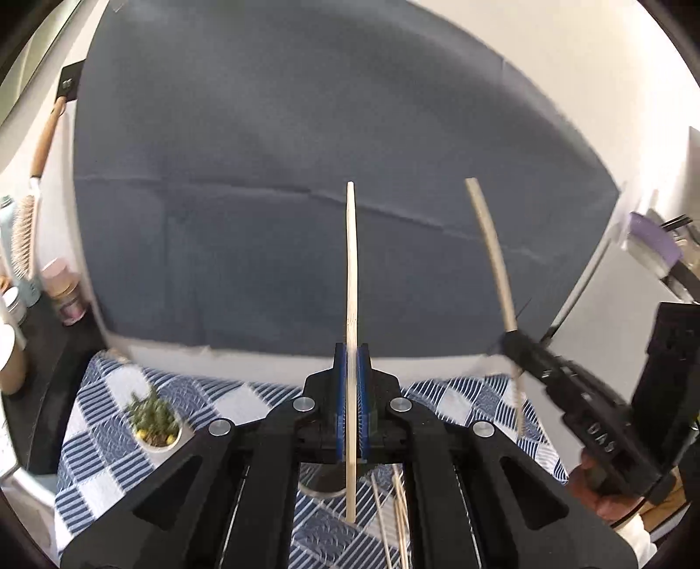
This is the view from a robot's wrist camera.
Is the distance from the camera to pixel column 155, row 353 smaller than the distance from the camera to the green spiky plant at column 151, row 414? No
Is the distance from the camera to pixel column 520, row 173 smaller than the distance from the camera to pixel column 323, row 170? No
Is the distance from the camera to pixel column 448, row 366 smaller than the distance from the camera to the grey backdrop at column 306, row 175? No
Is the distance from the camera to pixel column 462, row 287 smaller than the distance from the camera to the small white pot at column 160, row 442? No
